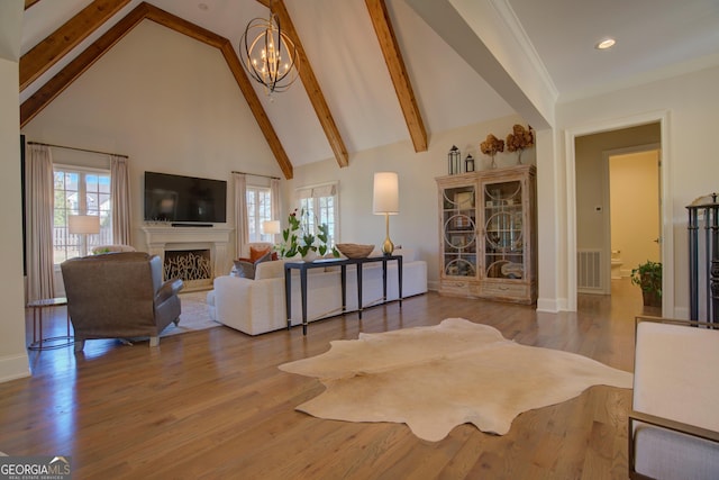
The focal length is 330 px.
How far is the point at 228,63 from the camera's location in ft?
24.3

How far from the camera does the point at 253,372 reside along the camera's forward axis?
7.87 ft

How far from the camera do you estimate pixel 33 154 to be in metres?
5.14

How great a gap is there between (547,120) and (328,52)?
4.06 metres

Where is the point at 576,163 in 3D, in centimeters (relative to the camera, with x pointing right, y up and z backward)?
(374, 132, -563)

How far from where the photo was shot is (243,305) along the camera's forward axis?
337 cm

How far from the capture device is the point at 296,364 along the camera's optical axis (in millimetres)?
2506

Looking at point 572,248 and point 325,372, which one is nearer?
point 325,372

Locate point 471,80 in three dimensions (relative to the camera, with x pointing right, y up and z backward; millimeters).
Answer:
(1709, 2439, -4996)

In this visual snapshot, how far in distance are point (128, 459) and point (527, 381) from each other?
7.30ft

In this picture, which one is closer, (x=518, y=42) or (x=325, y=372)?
(x=325, y=372)

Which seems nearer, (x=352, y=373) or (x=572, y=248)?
(x=352, y=373)

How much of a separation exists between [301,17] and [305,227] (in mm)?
4482

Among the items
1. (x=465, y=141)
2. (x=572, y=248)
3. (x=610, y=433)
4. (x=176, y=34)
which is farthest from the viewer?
(x=176, y=34)

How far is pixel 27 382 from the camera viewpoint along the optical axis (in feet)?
7.48

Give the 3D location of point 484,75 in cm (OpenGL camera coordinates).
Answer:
(106, 138, -276)

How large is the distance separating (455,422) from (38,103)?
283 inches

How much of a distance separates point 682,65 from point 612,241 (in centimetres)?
494

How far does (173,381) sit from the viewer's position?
7.44 feet

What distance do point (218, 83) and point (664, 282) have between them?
27.9 feet

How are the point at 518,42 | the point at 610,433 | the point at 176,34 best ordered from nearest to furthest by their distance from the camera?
the point at 610,433 → the point at 518,42 → the point at 176,34

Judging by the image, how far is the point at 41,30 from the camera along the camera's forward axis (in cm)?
387

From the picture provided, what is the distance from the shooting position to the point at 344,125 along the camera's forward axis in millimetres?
6984
